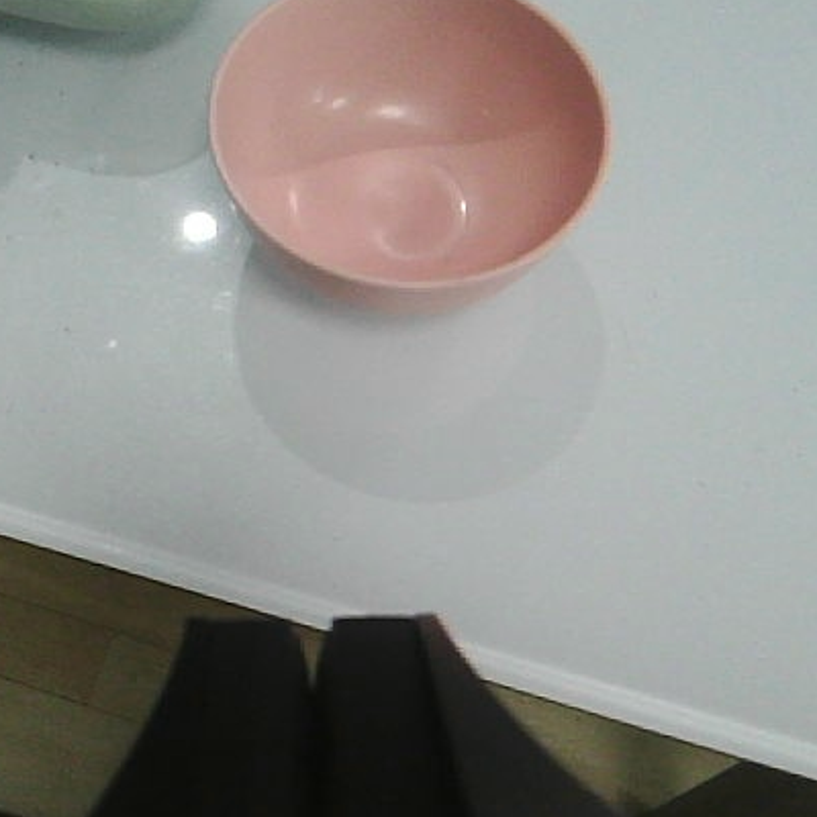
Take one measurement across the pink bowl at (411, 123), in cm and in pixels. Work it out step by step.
Physical span: about 12.7 cm
Edge pixels: (272, 4), (542, 251)
Span in the image = sqrt((542 - 272)^2 + (251 - 4)^2) = 366 px
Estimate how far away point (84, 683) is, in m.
1.08
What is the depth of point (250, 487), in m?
0.35
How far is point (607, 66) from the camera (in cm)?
42.0
